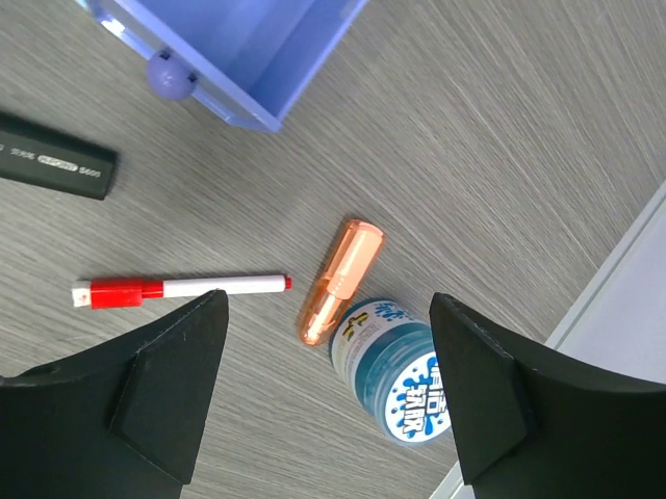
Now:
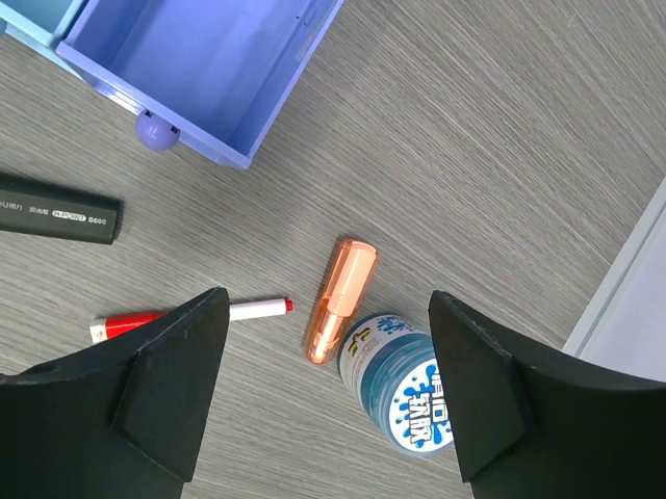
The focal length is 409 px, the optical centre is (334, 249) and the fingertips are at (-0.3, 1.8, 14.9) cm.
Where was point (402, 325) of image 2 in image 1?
[401, 313]
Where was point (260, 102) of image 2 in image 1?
[289, 57]
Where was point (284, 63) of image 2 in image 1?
[320, 18]
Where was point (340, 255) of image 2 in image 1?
[345, 235]
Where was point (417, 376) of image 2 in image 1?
[418, 368]
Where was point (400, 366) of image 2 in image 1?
[401, 356]
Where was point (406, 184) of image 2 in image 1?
[419, 168]
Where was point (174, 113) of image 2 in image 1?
[200, 57]
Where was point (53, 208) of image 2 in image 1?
[40, 152]
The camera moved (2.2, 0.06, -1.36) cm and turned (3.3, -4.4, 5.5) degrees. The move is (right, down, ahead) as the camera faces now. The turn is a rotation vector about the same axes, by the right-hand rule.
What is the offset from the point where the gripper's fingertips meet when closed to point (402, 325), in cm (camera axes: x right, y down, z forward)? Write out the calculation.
In image 1: (401, 313)
Lens distortion: small
Corrected for the turn = (401, 313) rotated by (-3.3, 4.4, -5.5) degrees = (442, 330)
Parallax in x = 442 − 402 = 40 px
Pixels from centre = 442 − 334 = 108 px
Depth = (focal length × move right − pixels from centre × move ahead) / parallax = (409 × 2.2 − 108 × (-1.36)) / 40 = (899.8 − (-146.88)) / 40 = 1046.68 / 40 = 26.2 cm
Right of the camera = (x − centre x) × depth / focal length = (402 − 334) × 26.2 / 409 = 4.4 cm
Down from the camera = (y − centre y) × depth / focal length = (325 − 249) × 26.2 / 409 = 4.9 cm
From the fingertips = (right, down, depth) − fingertips = (4.4, 4.9, 26.2) − (-0.3, 1.8, 14.9) = (4.7, 3.1, 11.3) cm
Between the fingers? no
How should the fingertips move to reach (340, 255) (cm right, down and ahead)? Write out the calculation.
In image 1: (345, 235)
Lens distortion: small
Corrected for the turn = (345, 235) rotated by (-3.3, 4.4, -5.5) degrees = (376, 256)
Parallax in x = 376 − 340 = 36 px
Pixels from centre = 376 − 334 = 42 px
Depth = (focal length × move right − pixels from centre × move ahead) / parallax = (409 × 2.2 − 42 × (-1.36)) / 36 = (899.8 − (-57.12)) / 36 = 956.92 / 36 = 26.6 cm
Right of the camera = (x − centre x) × depth / focal length = (340 − 334) × 26.6 / 409 = 0.4 cm
Down from the camera = (y − centre y) × depth / focal length = (255 − 249) × 26.6 / 409 = 0.4 cm
From the fingertips = (right, down, depth) − fingertips = (0.4, 0.4, 26.6) − (-0.3, 1.8, 14.9) = (0.7, -1.4, 11.7) cm
Between the fingers? no
